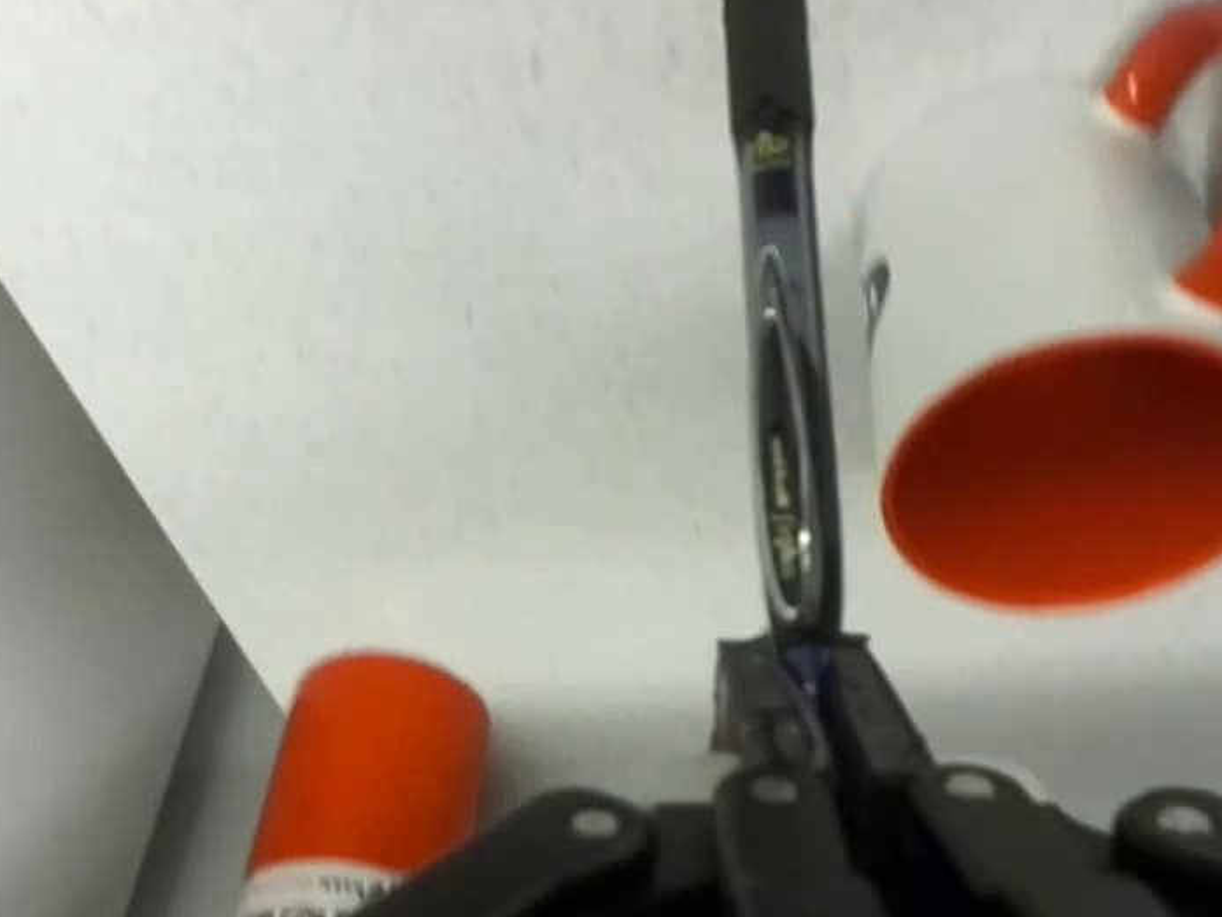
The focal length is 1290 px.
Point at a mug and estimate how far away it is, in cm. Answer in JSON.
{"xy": [1030, 253], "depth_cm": 27.0}
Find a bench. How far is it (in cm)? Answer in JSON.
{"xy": [477, 290], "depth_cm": 37.7}
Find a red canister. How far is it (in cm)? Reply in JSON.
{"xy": [390, 763], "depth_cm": 48.6}
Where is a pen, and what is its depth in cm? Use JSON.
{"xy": [786, 339], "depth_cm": 16.4}
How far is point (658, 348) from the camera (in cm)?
38.5
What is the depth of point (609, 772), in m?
0.56
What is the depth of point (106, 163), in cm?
35.7
